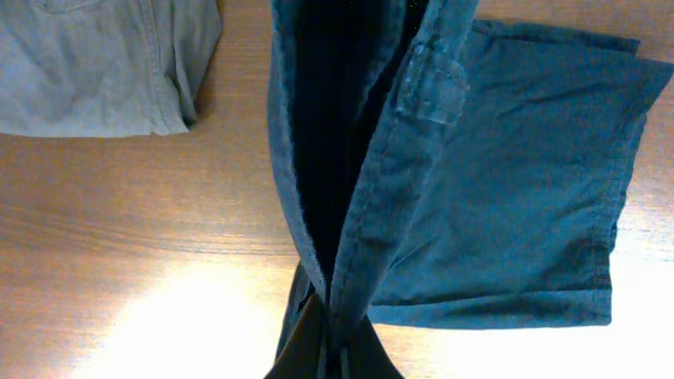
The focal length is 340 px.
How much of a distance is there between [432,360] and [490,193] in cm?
19.7

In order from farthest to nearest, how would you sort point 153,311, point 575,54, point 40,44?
point 153,311, point 40,44, point 575,54

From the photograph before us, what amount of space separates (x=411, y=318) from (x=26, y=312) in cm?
45.6

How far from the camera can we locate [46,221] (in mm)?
390

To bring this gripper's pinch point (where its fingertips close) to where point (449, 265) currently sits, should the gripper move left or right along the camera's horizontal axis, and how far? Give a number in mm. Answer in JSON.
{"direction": "right", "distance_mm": 110}

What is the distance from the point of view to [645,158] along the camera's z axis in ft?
1.07

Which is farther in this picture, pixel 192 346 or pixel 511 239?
pixel 192 346

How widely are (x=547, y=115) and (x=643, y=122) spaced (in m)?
0.09

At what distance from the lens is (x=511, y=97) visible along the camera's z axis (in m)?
0.32

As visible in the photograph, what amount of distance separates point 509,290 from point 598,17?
0.27 metres

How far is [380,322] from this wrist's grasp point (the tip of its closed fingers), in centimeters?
29.3

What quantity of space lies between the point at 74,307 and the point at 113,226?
0.12m

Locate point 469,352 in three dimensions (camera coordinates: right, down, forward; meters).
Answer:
(0.144, 0.176, 0.371)

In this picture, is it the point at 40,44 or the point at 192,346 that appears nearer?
the point at 40,44

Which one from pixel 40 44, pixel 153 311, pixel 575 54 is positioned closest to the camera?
pixel 575 54

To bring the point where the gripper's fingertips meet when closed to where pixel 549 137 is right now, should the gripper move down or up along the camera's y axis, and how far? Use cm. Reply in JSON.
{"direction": "up", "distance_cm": 8.3}

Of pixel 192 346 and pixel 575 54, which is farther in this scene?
pixel 192 346

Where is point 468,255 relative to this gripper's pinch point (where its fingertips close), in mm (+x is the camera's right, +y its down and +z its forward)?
(128, 30, 238)

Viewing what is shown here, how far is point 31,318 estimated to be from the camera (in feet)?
1.34

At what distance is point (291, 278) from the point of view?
1.232 feet

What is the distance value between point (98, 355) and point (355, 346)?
0.48 m

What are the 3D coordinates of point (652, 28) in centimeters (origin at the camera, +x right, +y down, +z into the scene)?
(28.9, -14.8, 31.1)

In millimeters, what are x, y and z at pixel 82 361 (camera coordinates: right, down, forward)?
(-311, 209, 413)

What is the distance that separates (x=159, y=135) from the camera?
0.37 m

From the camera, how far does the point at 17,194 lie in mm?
389

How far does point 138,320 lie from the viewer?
1.309 feet

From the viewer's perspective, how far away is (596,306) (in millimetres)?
344
